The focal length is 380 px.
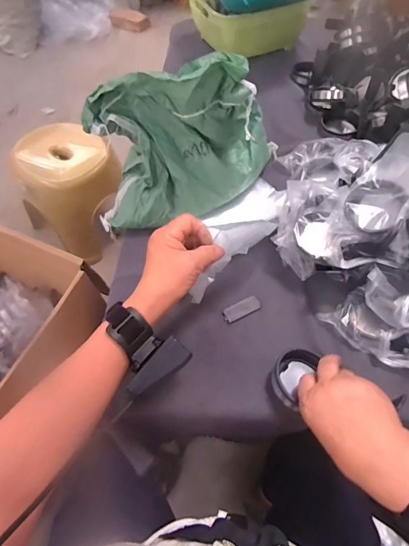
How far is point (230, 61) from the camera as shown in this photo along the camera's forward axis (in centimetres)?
45.5

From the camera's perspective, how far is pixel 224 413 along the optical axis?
1.415 ft

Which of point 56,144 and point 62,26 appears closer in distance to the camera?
point 56,144

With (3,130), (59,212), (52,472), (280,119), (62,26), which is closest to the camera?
(52,472)

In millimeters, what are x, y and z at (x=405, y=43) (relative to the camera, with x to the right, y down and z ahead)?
(377, -429, 712)

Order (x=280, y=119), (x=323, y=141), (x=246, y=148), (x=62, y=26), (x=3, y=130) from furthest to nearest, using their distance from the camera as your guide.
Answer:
(x=62, y=26)
(x=3, y=130)
(x=280, y=119)
(x=323, y=141)
(x=246, y=148)

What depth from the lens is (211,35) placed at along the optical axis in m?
0.837

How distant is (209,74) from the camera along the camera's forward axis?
17.86 inches

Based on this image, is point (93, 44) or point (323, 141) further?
point (93, 44)

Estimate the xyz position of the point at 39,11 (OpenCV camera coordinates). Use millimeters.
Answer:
(-804, -1275, 1854)

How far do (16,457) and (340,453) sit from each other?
0.889ft

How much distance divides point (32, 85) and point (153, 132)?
1.681 m

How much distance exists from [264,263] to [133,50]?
6.105 ft

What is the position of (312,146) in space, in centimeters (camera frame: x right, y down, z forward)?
(18.0, -21.0, 63.3)

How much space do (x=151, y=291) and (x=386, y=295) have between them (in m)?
0.275

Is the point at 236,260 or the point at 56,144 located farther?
the point at 56,144

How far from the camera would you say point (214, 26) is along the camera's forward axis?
80.7cm

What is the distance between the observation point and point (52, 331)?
0.629 m

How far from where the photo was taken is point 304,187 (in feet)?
1.599

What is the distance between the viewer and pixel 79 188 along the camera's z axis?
3.367 feet

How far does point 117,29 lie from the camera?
6.306ft

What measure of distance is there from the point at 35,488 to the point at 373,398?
0.298 metres
